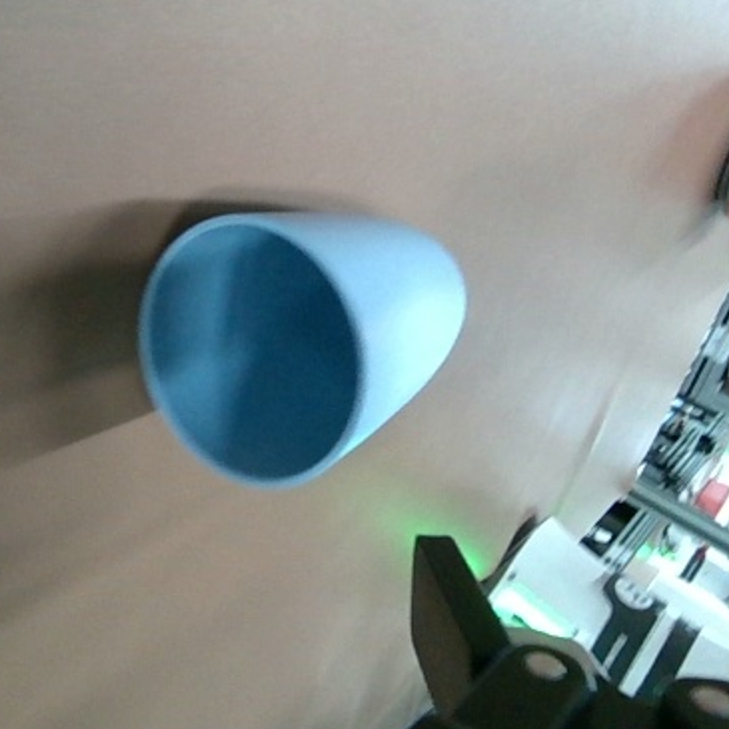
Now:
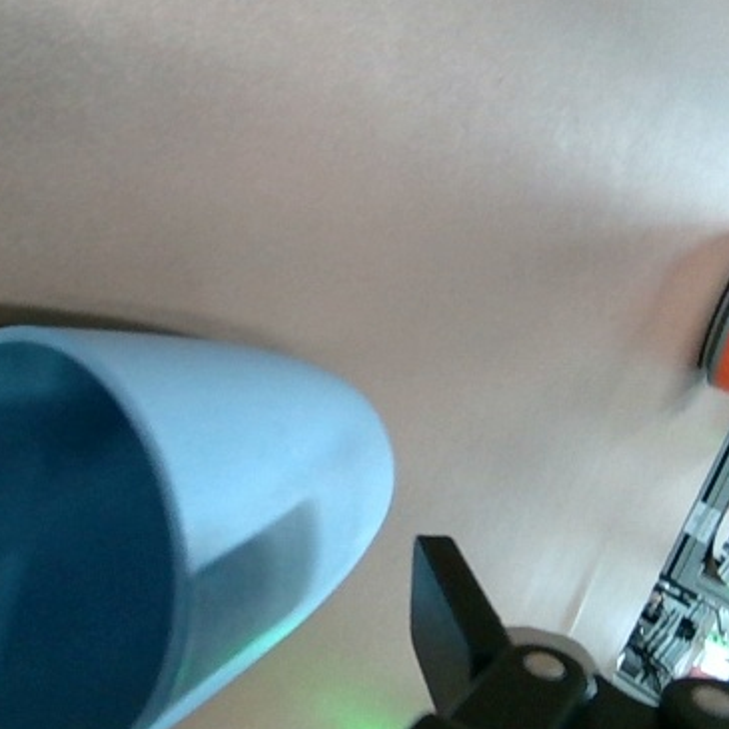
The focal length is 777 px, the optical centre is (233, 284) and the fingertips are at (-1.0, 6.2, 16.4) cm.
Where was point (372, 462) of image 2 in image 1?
[448, 299]
